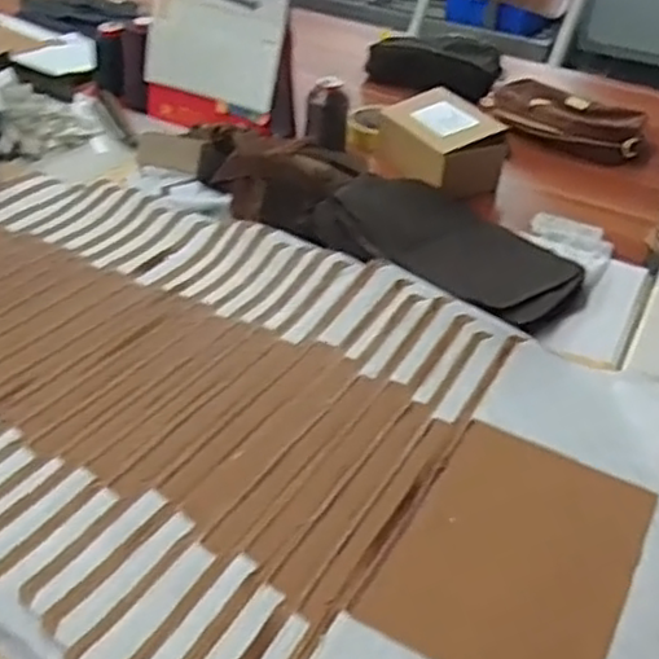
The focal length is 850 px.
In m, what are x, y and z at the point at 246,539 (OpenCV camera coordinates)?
(-0.051, 0.130, 0.526)

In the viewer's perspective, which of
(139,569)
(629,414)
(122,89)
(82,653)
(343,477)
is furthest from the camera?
(122,89)

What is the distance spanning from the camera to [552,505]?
1.846 feet

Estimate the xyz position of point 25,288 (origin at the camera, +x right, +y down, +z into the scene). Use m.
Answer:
(-0.257, -0.035, 0.710)

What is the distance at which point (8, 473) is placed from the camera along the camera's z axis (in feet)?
1.818

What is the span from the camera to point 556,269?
80.5 centimetres

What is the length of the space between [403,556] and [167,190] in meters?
0.482

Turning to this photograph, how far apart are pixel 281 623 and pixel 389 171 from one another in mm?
625

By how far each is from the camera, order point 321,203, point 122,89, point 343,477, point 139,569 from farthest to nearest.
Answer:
point 122,89, point 321,203, point 343,477, point 139,569

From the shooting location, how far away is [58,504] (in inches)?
21.10

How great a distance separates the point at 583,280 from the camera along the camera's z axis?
32.06 inches

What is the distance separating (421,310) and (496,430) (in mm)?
135

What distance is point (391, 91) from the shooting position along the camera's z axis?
47.14 inches

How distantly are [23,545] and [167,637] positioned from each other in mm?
109

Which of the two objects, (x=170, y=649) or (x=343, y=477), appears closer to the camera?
(x=170, y=649)

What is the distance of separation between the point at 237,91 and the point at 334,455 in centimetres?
53.5

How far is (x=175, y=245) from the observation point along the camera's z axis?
2.566ft

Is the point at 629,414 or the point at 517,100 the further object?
the point at 517,100

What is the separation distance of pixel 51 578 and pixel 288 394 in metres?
0.219

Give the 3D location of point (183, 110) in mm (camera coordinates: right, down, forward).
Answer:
(-177, -265, 1015)

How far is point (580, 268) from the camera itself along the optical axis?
32.16 inches

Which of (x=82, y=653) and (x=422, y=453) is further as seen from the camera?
(x=422, y=453)

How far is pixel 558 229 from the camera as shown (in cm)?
90.6
